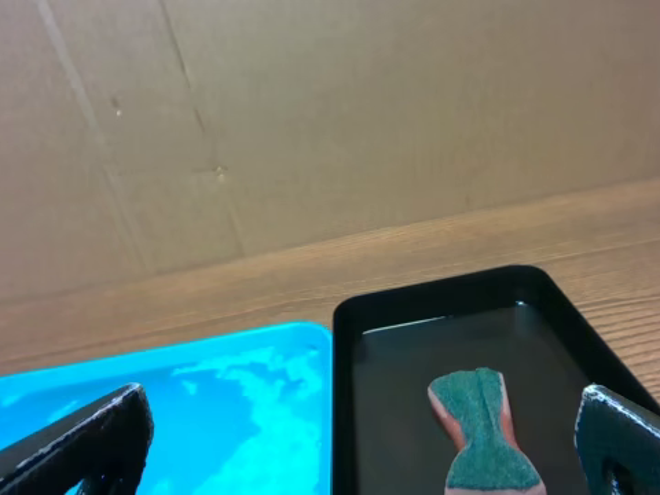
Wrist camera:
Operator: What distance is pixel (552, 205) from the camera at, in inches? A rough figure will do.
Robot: 23
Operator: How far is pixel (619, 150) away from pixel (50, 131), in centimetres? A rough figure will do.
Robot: 76
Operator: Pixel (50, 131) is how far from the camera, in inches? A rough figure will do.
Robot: 24
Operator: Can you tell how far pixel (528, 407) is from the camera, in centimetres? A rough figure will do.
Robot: 30
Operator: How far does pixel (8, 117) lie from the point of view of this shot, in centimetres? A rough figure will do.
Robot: 60
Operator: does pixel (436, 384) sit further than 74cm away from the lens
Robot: no
